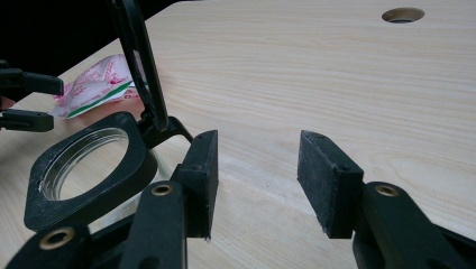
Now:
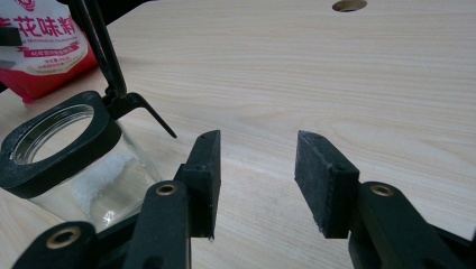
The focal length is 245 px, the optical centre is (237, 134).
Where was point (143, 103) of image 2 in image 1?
[180, 130]
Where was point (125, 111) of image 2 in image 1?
[161, 140]
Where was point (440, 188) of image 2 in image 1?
out of view
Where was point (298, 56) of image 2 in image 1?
[344, 73]
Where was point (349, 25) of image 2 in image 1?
[404, 39]
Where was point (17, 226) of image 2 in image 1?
hidden
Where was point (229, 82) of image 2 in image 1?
[267, 98]
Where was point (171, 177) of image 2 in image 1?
hidden
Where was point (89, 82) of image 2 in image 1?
hidden
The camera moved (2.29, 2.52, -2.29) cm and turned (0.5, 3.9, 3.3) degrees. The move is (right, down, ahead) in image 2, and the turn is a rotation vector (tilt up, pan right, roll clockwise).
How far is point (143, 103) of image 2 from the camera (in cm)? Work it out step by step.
Same point in image 1: (180, 130)
Lens distortion: small
Without the rotation = (180, 130) rotated by (-0.5, -3.9, -3.3) degrees = (162, 136)
Shift in y = 136 − 103 = 33 px
Pixels from centre = 136 − 134 = 2 px
Depth = (focal length × move down − pixels from centre × move ahead) ÷ shift = (245 × 2.52 − 2 × (-2.29)) ÷ 33 = (617.4 − (-4.58)) ÷ 33 = 621.98 ÷ 33 = 18.8 cm
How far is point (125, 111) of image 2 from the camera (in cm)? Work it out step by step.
Same point in image 1: (161, 140)
Lens distortion: small
Without the rotation = (161, 140) rotated by (-0.5, -3.9, -3.3) degrees = (143, 147)
Shift in y = 147 − 111 = 36 px
Pixels from centre = 147 − 134 = 13 px
Depth = (focal length × move down − pixels from centre × move ahead) ÷ shift = (245 × 2.52 − 13 × (-2.29)) ÷ 36 = (617.4 − (-29.77)) ÷ 36 = 647.17 ÷ 36 = 18.0 cm
